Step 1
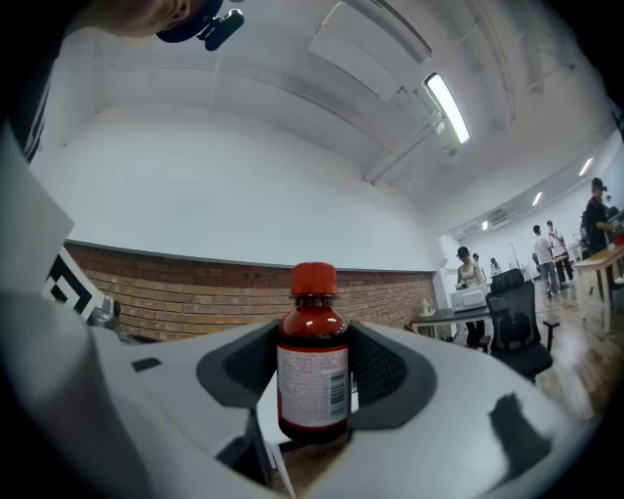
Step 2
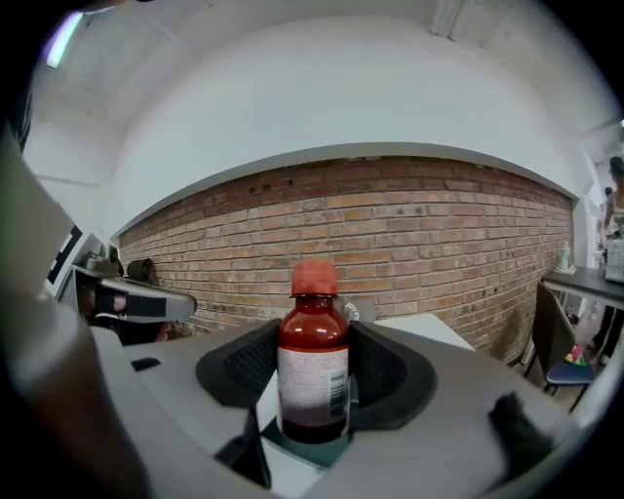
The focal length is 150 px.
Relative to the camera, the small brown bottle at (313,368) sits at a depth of 6.9 cm.
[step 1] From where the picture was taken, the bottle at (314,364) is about 7.9 cm away.
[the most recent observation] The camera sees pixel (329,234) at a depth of 59.5 cm.
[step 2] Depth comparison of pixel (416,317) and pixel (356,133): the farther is pixel (416,317).
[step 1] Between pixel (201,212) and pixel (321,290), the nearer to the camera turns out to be pixel (321,290).
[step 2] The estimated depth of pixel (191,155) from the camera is 54.6 cm.
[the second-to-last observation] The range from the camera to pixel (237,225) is 88.6 cm.
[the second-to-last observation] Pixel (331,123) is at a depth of 151.6 cm.
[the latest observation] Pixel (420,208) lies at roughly 52.8 cm from the camera.
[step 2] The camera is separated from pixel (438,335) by 37.9 cm.
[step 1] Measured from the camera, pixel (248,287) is 92.1 cm away.
